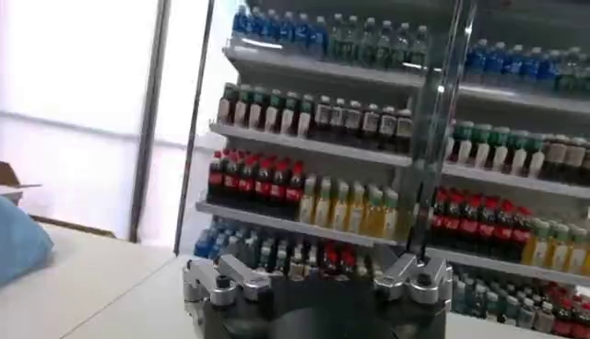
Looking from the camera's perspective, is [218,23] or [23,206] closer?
[218,23]

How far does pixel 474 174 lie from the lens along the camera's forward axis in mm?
1274

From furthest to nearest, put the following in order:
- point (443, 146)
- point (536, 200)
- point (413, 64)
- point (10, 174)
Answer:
point (10, 174), point (536, 200), point (413, 64), point (443, 146)

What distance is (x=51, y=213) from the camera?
211.8 centimetres

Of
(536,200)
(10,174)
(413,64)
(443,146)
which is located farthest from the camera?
(10,174)

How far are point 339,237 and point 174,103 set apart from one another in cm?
141.4

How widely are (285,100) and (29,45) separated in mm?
1943

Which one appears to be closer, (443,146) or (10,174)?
(443,146)

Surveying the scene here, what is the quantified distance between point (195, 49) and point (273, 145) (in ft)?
2.954

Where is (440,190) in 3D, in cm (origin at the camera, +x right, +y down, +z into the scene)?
(69.9, 8.1, 147.1)

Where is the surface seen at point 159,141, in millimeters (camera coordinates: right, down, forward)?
(-905, -214, 2019)

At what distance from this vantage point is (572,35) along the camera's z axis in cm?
143.1

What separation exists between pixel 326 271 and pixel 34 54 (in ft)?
7.762

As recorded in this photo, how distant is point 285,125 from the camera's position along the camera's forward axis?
134.6 cm

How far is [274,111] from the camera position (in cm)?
134.5

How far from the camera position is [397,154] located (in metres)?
1.323

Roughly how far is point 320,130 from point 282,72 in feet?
1.238

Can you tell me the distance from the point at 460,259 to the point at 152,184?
72.77 inches

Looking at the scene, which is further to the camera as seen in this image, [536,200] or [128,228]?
[128,228]

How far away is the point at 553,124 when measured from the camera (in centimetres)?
150.2

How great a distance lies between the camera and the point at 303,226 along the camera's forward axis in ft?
4.229

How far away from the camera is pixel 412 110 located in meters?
1.378

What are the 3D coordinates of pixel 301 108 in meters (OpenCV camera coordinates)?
(0.026, -0.289, 1.347)
